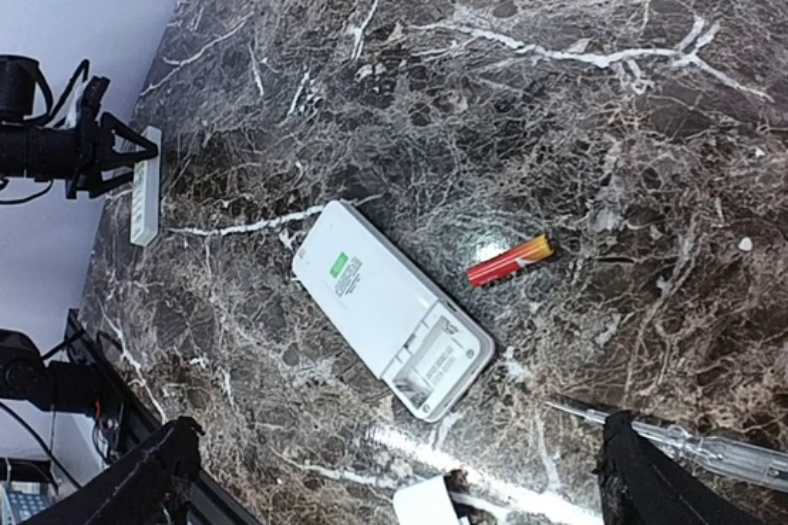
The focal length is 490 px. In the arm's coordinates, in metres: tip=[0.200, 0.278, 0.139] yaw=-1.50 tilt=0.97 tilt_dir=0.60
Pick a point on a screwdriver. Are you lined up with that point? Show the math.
Screwdriver: pixel (748, 461)
Going straight down, the gripper lands at: (574, 410)
Offset right in the picture ≈ 0.076 m
Offset up in the picture ≈ -0.028 m
Picture right, in the arm's axes = (cos(yaw), sin(yaw)) = (cos(-1.50), sin(-1.50)) = (0.071, -0.997)
Picture up, in the arm's axes = (-sin(yaw), cos(yaw)) = (0.997, 0.071)
Move = offset right · picture right + offset up · picture up = 0.076 · (0.071, -0.997) + (-0.028) · (0.997, 0.071) = (-0.023, -0.078) m
Target = tip + move = (0.200, 0.278) + (-0.023, -0.078) = (0.177, 0.200) m
Length of the move = √((-0.023)² + (-0.078)²) = 0.081 m
Lined up (within 0.02 m)? 0.081 ≥ 0.02, so no
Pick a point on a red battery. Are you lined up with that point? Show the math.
Red battery: pixel (534, 251)
Going straight down, the gripper lands at: (574, 410)
Offset right in the picture ≈ -0.012 m
Offset up in the picture ≈ 0.073 m
Picture right, in the arm's axes = (cos(yaw), sin(yaw)) = (cos(-1.50), sin(-1.50)) = (0.071, -0.997)
Picture up, in the arm's axes = (-sin(yaw), cos(yaw)) = (0.997, 0.071)
Move = offset right · picture right + offset up · picture up = -0.012 · (0.071, -0.997) + 0.073 · (0.997, 0.071) = (0.072, 0.017) m
Target = tip + move = (0.200, 0.278) + (0.072, 0.017) = (0.272, 0.295) m
Length of the move = √(0.072² + 0.017²) = 0.074 m
Lined up (within 0.02 m)? 0.074 ≥ 0.02, so no
